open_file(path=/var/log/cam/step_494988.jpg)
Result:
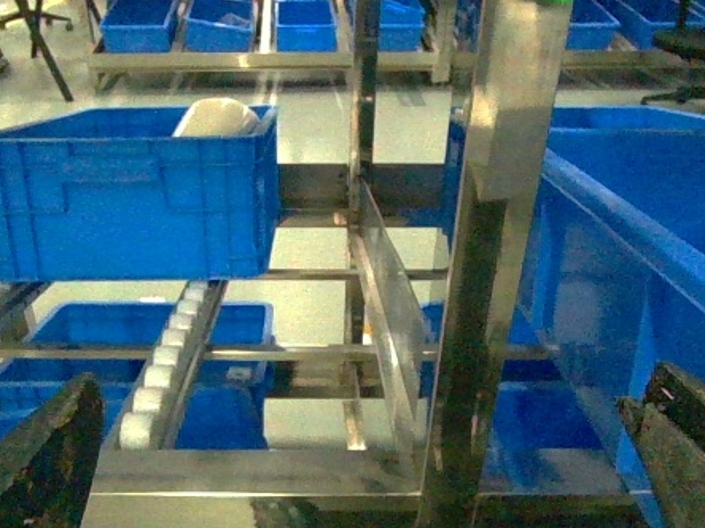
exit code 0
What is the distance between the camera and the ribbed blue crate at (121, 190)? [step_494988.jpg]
0.673 m
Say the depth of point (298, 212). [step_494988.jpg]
1.114 m
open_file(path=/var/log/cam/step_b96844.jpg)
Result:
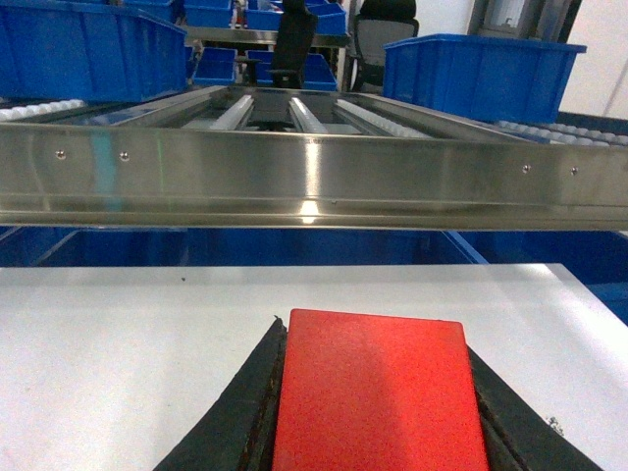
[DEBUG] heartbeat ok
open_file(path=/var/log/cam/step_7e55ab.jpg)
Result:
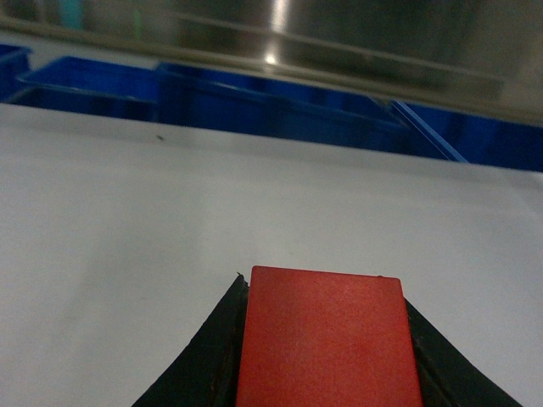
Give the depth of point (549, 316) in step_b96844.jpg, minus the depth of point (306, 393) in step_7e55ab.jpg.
0.398 m
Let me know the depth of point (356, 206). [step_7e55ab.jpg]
0.310 m
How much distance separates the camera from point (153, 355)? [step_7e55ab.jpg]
0.182 m
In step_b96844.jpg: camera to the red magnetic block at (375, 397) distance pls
0.071 m
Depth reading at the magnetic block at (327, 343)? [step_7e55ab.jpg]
0.069 m
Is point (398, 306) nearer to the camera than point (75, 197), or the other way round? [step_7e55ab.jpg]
point (398, 306)
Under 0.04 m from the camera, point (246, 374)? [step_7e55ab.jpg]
no
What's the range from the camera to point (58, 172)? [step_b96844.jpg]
0.371 m
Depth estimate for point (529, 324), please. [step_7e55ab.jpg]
0.252 m
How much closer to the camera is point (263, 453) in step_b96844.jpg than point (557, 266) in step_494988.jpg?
0.455 m
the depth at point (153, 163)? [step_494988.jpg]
0.662 m
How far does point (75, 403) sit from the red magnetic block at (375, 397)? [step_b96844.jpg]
0.346 m
